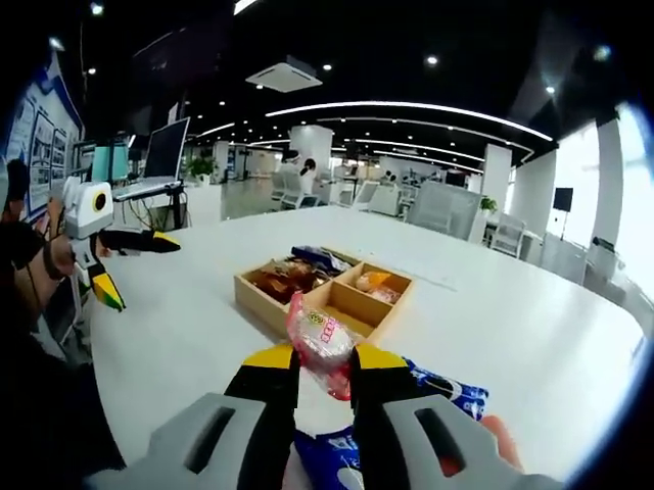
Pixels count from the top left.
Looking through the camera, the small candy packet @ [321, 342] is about 10.1 centimeters away.
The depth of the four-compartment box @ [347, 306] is 29.9 centimeters.
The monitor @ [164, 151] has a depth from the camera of 61.1 centimeters.
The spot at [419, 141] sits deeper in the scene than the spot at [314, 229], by 406.5 centimeters.
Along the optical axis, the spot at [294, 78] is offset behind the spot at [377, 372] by 244.3 centimeters.
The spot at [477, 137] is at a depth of 377.6 centimeters.
